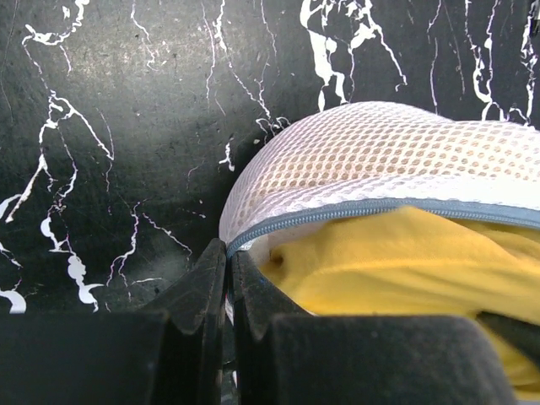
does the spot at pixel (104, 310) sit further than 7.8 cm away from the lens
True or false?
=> true
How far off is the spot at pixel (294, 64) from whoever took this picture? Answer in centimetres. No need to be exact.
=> Around 21 cm.
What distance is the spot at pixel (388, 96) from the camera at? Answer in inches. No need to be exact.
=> It's about 10 in away.
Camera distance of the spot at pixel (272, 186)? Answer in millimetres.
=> Approximately 136 mm.
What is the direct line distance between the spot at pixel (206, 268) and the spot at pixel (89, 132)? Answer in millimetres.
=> Around 109 mm.
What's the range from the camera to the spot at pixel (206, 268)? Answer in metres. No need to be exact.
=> 0.11 m or so.
